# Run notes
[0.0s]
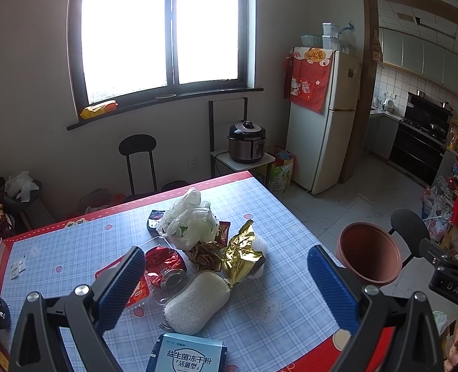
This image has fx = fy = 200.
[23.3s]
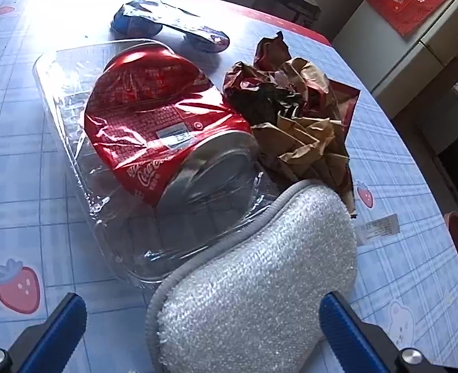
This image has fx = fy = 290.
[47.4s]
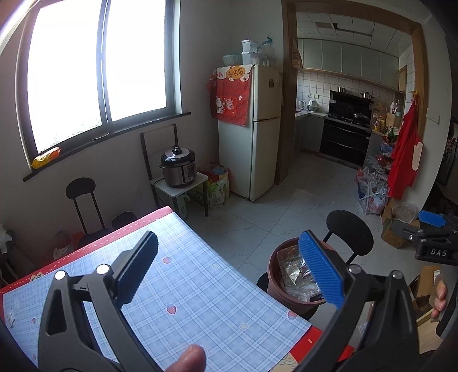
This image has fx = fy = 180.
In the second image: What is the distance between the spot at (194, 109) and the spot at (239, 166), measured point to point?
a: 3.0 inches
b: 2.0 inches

b

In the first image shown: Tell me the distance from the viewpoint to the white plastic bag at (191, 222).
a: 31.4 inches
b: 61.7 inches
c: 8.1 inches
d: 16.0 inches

d

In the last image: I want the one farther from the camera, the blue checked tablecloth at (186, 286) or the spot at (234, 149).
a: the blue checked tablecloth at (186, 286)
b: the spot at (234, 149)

b

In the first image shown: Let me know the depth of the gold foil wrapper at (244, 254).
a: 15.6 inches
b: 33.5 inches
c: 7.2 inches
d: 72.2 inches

a

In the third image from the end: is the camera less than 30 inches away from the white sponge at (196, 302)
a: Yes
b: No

a

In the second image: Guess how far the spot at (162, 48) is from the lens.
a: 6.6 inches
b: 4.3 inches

a

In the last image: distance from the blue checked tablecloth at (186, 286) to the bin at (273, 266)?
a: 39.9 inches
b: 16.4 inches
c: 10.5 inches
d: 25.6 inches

c

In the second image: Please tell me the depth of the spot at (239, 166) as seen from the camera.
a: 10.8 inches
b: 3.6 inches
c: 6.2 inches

c

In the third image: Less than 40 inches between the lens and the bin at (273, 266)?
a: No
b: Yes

b

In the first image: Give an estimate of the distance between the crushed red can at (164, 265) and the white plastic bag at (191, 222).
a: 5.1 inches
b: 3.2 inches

a

